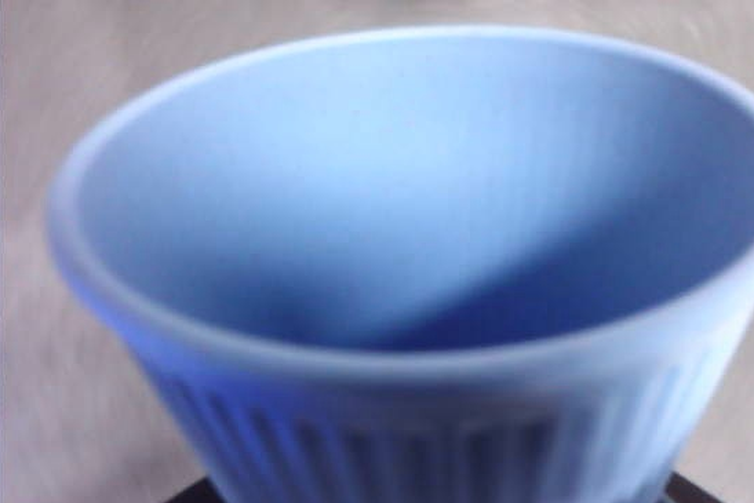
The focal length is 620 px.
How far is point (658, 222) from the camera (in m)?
0.10
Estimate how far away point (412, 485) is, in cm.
5.8
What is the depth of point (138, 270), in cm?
7.9
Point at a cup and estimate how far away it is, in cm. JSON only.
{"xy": [434, 279], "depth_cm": 12.3}
